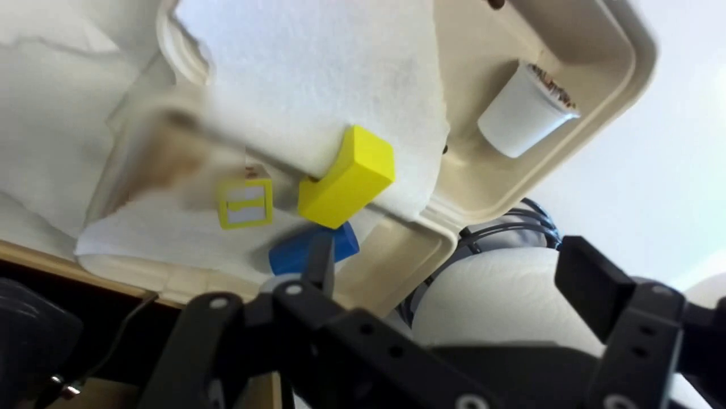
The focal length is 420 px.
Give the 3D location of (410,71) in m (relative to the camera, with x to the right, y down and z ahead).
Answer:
(0.027, -0.082, 0.253)

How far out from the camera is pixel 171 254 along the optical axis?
29.2cm

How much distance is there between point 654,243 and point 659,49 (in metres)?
0.270

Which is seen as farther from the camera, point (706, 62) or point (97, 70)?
point (706, 62)

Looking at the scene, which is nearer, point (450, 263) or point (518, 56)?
point (518, 56)

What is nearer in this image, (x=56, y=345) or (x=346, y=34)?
(x=346, y=34)

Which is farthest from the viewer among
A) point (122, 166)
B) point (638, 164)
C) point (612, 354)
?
point (638, 164)

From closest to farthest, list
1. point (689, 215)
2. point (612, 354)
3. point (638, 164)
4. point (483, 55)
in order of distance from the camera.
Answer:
point (612, 354), point (483, 55), point (638, 164), point (689, 215)

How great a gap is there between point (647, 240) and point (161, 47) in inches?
18.04

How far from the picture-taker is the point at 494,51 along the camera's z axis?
0.263 metres

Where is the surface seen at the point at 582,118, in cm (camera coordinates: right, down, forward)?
(13.3, -5.4, 25.7)

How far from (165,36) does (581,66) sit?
0.783ft

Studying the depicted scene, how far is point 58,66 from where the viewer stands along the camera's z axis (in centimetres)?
21.6

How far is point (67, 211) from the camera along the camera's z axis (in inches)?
10.12

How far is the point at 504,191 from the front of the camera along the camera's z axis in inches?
11.82

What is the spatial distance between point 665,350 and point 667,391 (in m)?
0.015

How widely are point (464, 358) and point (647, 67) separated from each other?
0.229 meters

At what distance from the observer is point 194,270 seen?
1.013 ft

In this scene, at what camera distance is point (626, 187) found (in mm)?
369

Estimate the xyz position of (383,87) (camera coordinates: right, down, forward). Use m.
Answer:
(0.010, -0.071, 0.250)

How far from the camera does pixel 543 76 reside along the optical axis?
25.8cm

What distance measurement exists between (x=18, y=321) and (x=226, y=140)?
0.584 feet

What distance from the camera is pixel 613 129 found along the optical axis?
0.328 m
